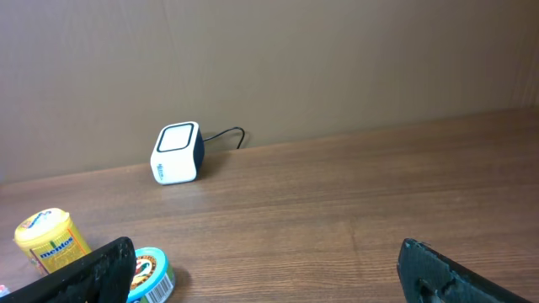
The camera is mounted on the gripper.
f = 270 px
If the yellow bottle at (51, 242) gets towed away from the middle of the image, which side goes last, right or left?
Right.

If the yellow bottle at (51, 242) gets towed away from the middle of the image, which side goes last, left or right?
Right.

